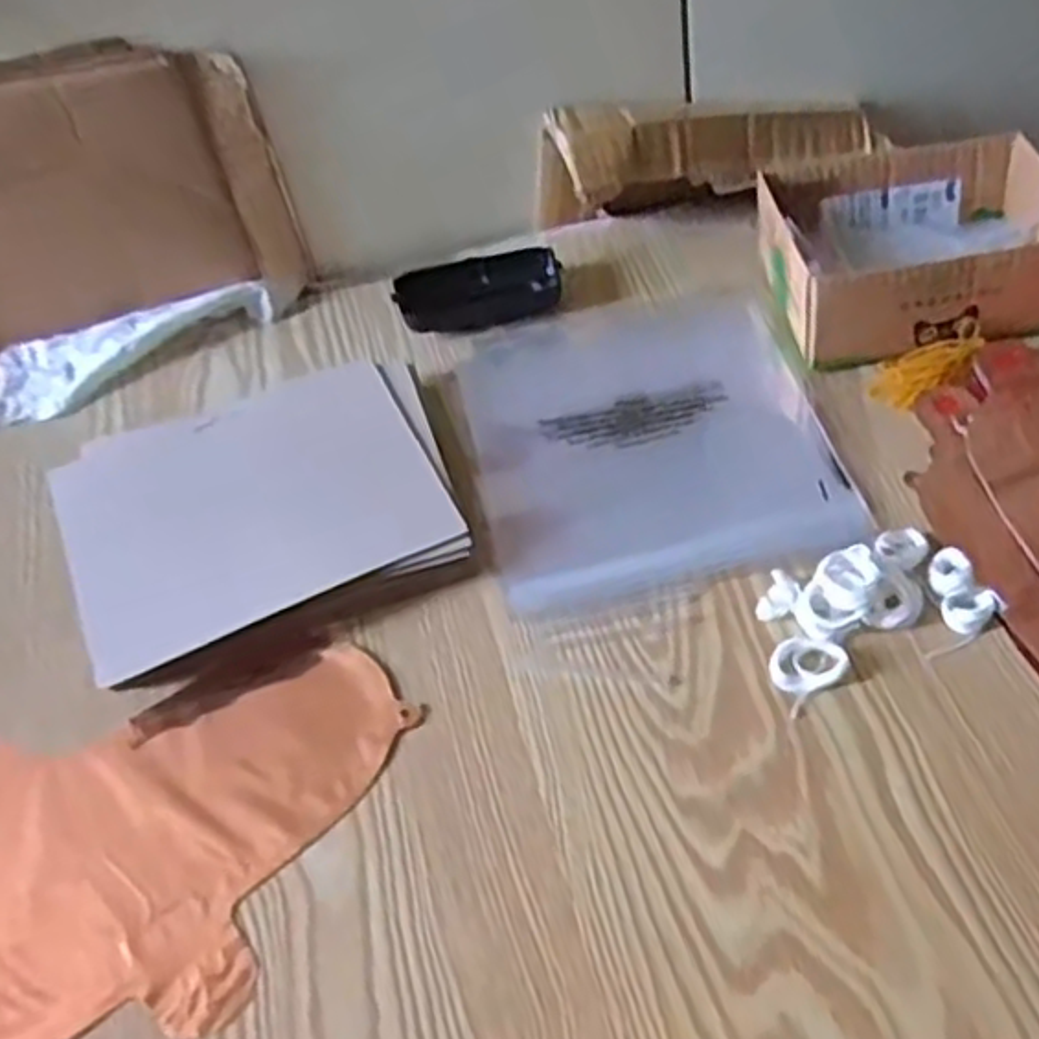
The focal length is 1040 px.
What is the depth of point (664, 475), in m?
0.611
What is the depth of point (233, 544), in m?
0.563
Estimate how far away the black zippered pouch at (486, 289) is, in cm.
70.0
